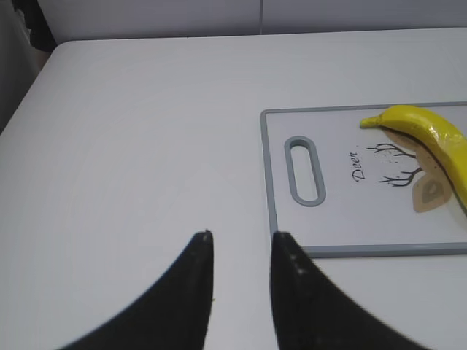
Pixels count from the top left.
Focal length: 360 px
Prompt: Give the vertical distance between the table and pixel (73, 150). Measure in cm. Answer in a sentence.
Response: Pixel (73, 150) is 0.0 cm above the table.

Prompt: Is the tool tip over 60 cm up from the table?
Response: no

